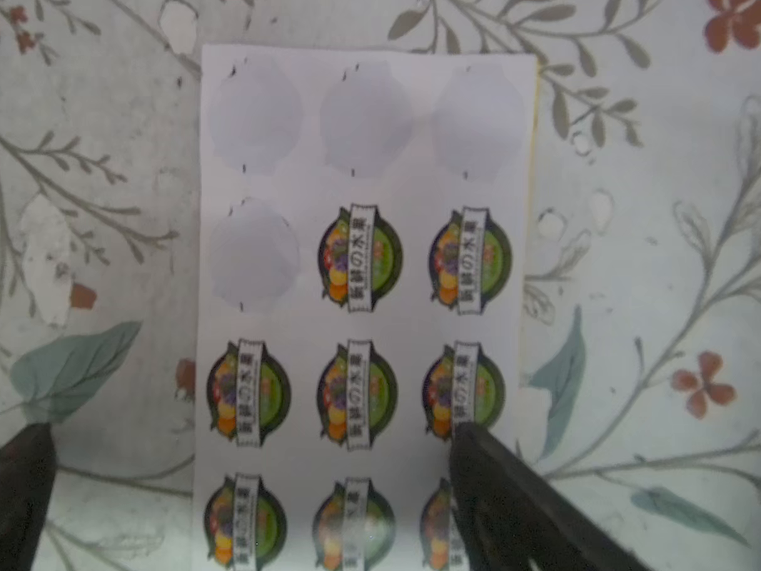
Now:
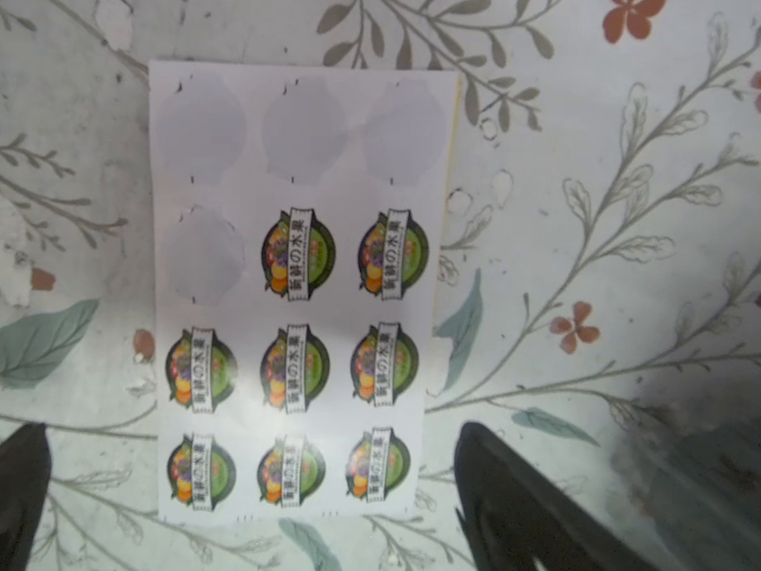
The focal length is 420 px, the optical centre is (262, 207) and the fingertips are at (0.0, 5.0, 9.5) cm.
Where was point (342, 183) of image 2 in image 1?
[409, 176]
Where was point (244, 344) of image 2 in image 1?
[298, 361]
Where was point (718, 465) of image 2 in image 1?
out of view
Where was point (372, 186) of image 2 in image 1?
[443, 180]
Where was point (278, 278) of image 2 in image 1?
[337, 284]
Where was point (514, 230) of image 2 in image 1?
[618, 260]
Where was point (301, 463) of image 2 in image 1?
[366, 518]
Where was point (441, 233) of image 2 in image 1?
[527, 246]
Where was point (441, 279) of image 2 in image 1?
[532, 314]
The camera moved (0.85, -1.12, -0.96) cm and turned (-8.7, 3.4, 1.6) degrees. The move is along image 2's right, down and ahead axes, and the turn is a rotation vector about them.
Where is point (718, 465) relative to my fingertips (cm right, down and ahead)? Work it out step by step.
Same point in image 1: out of view, so can't triangulate
Estimated depth: about 10.8 cm
Right of the camera: about 11.8 cm
Down from the camera: about 6.2 cm
Offset = (right, down, depth) - fingertips = (11.8, 6.2, 10.8) - (0.0, 5.0, 9.5) = (11.8, 1.2, 1.3) cm
Would closing now pinch that exact spot? no
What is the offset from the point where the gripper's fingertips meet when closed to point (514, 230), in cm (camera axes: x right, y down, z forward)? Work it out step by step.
Same point in image 1: (618, 260)
Lens distortion: small
With the camera's turn undone = (618, 260) rotated by (8.7, -3.4, -1.6) degrees = (576, 186)
Parallax in x = 576 - 514 = 62 px
Pixels from centre = 576 - 262 = 314 px
Depth = (focal length * move right - pixels from centre * move ahead) / parallax = (420 * 0.85 - 314 * (-0.96)) / 62 = (357 - (-301.44)) / 62 = 658.44 / 62 = 10.6 cm
Right of the camera = (x - centre x) * depth / focal length = (514 - 262) * 10.6 / 420 = 6.4 cm
Down from the camera = (y - centre y) * depth / focal length = (230 - 207) * 10.6 / 420 = 0.6 cm
Offset = (right, down, depth) - fingertips = (6.4, 0.6, 10.6) - (0.0, 5.0, 9.5) = (6.4, -4.4, 1.1) cm
Would closing now pinch that exact spot? no
